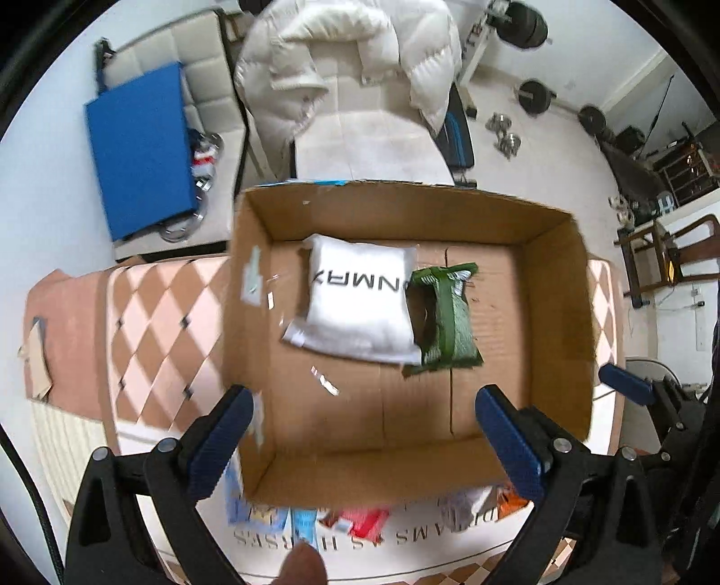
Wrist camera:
- Find the distance between the pink-and-brown checkered cover seen at (152,324) and the camera. (Unit: mm) Answer in a sentence.
- In this image, the depth of the pink-and-brown checkered cover seen at (152,324) is roughly 267 millimeters.
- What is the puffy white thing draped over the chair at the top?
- It is a white puffer jacket.
- Range to the spot at pixel (487,226)? (Unit: mm) Answer in a sentence.
- The spot at pixel (487,226) lies at roughly 263 millimeters from the camera.
- Estimate depth: the open cardboard box seen at (396,211). (Unit: mm) Answer in a sentence.
- The z-distance from the camera to the open cardboard box seen at (396,211) is 236 millimeters.
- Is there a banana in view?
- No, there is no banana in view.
- Let me know the depth of the green packet seen at (445,315). (Unit: mm) Answer in a sentence.
- The picture puts the green packet seen at (445,315) at a depth of 248 millimeters.
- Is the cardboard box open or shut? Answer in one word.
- Open
